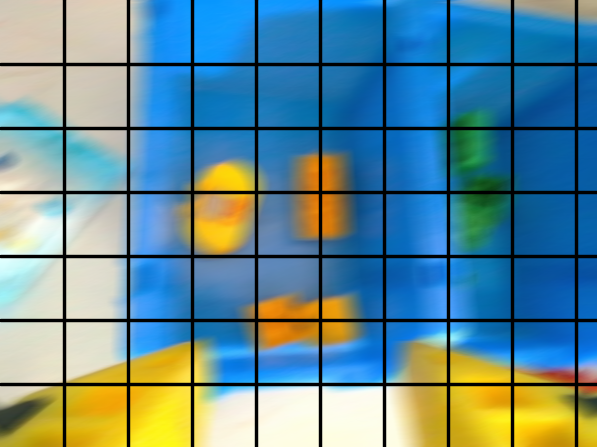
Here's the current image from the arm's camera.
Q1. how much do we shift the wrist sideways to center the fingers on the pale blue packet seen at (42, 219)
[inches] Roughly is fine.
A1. Compared with the fingertips, the pale blue packet seen at (42, 219) sits off to the side by 7 in to the left.

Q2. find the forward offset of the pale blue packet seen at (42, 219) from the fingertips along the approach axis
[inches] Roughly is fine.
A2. For the fingertips to be even with the pale blue packet seen at (42, 219), the arm must advance 6 in.

